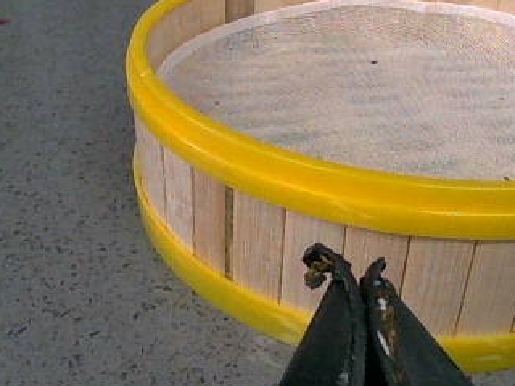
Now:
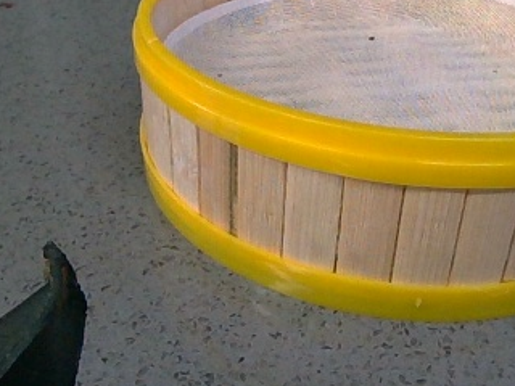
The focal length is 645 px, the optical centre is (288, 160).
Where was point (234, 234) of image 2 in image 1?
[229, 277]
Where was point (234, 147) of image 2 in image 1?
[230, 190]
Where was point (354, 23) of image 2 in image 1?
[356, 45]
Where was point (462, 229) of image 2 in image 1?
[471, 279]
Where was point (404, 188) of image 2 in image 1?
[410, 238]
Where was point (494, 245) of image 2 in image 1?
[504, 295]
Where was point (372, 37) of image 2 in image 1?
[374, 61]
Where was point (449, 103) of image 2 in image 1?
[455, 134]
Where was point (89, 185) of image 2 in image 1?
[79, 219]
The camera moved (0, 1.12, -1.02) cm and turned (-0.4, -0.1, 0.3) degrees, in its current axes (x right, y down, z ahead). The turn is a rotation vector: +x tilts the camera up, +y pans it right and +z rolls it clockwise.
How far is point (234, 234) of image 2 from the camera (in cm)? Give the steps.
Match in image 1: (229, 277)
Lens distortion: small
With the camera's turn undone = (229, 277) rotated by (0.4, 0.1, -0.3) degrees = (231, 273)
Disparity in y = 273 - 234 = 39 px
Pixels from centre = 273 - 160 = 113 px
Depth = (focal length × move down - pixels from centre × move ahead) / disparity = (645 × 1.12 - 113 × (-1.02)) / 39 = (722.4 - (-115.26)) / 39 = 837.66 / 39 = 21.5 cm
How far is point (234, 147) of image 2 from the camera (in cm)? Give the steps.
Match in image 1: (230, 190)
Lens distortion: small
With the camera's turn undone = (230, 190) rotated by (0.4, 0.1, -0.3) degrees = (231, 186)
Disparity in y = 186 - 147 = 39 px
Pixels from centre = 186 - 160 = 26 px
Depth = (focal length × move down - pixels from centre × move ahead) / disparity = (645 × 1.12 - 26 × (-1.02)) / 39 = (722.4 - (-26.52)) / 39 = 748.92 / 39 = 19.2 cm
